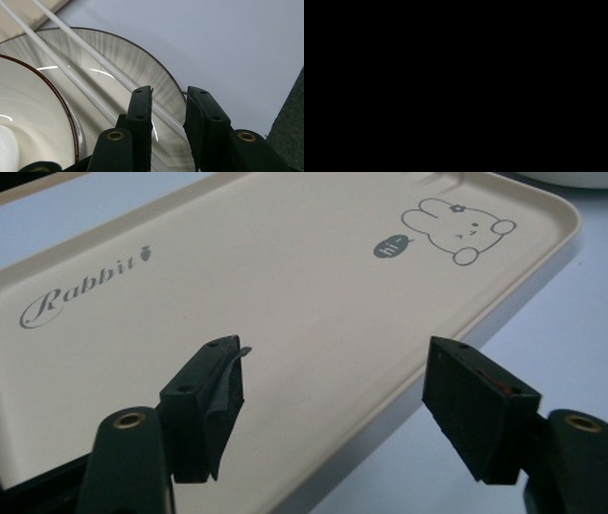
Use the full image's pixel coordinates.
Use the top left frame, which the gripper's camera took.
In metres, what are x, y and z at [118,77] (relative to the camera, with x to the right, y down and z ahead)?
(-0.027, -0.006, 0.170)

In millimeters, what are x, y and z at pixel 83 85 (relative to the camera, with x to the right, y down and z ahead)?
(-56, 0, 170)

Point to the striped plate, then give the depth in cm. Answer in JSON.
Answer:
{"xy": [150, 77], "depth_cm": 15.9}

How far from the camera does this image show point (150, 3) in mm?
220

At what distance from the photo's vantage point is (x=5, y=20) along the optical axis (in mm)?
198

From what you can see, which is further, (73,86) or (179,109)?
(73,86)

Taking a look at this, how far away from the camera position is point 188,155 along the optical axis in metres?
0.131

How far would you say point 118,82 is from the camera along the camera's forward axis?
170 mm

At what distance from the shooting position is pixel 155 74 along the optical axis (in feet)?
0.512

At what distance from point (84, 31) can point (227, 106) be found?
0.439ft

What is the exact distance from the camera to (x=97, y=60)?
0.171m

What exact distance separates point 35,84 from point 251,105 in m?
0.167

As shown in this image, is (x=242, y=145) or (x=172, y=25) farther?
(x=172, y=25)

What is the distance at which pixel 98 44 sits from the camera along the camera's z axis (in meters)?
0.167

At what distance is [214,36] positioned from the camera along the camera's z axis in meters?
0.209

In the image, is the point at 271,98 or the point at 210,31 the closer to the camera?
the point at 271,98

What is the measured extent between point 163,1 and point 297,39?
144 mm

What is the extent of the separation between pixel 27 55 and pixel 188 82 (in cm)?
13.5
